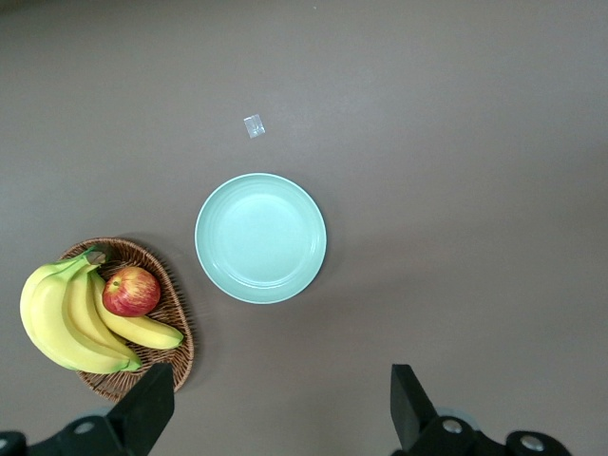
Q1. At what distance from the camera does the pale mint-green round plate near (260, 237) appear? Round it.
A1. ~57cm

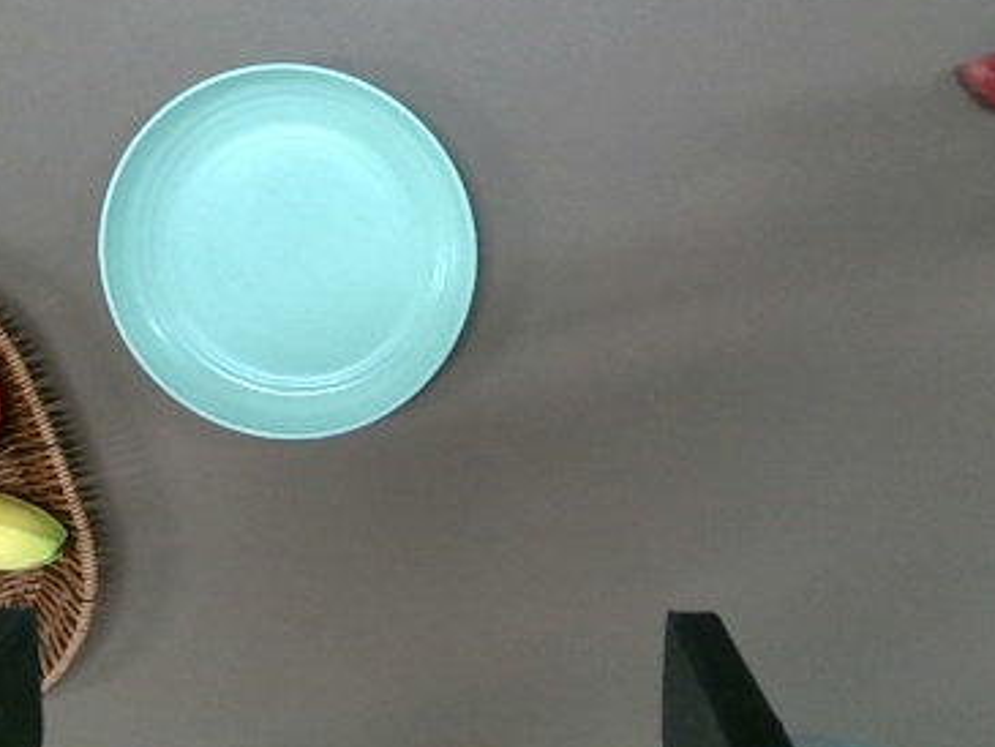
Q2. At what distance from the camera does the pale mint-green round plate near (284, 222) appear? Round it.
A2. ~57cm

